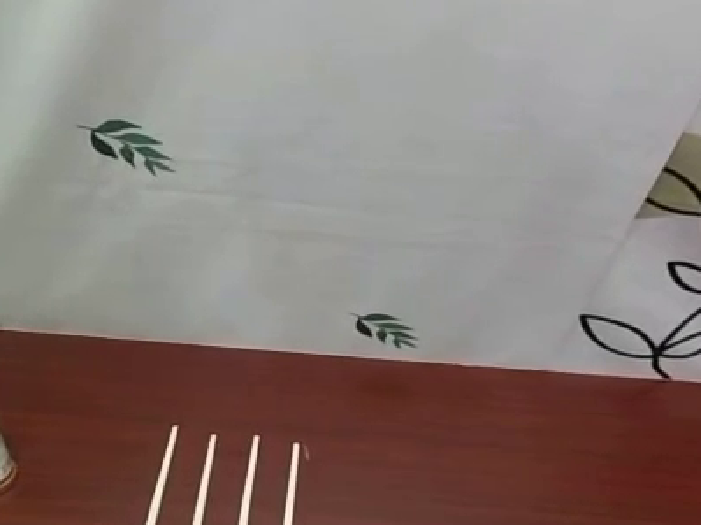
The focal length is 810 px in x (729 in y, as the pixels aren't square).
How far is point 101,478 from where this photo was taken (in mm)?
604

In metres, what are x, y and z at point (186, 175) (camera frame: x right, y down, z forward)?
(-0.119, -0.069, 0.575)

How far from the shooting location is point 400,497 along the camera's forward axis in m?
0.61

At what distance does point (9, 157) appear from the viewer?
1.859ft

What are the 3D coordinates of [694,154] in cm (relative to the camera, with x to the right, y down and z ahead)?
(22.0, -7.7, 54.2)

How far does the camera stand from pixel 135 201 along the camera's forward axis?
593mm

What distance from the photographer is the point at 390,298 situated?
0.67 meters

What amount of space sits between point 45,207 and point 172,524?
27.9 centimetres

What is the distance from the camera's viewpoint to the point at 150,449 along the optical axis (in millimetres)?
631

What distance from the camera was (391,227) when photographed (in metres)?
0.61

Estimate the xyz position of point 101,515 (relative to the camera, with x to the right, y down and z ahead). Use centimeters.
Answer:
(-18.4, 20.7, 57.7)

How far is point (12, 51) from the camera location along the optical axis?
1.632 feet

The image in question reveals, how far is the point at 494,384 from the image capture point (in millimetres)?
750
